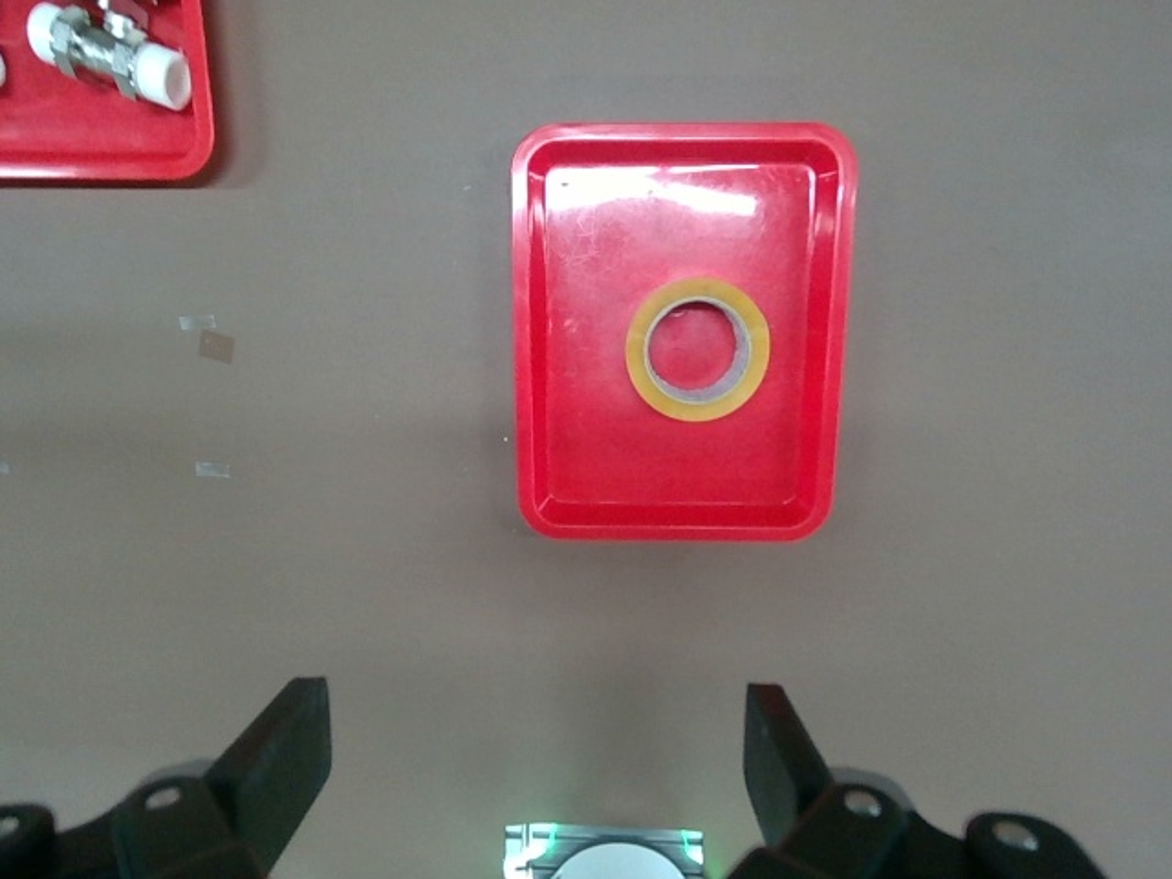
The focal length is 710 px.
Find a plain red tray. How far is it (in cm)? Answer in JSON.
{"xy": [625, 209], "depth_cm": 57.4}
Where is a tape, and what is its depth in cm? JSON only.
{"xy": [685, 403], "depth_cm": 56.9}
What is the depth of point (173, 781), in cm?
11.4
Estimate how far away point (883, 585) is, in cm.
64.0
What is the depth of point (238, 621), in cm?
67.1
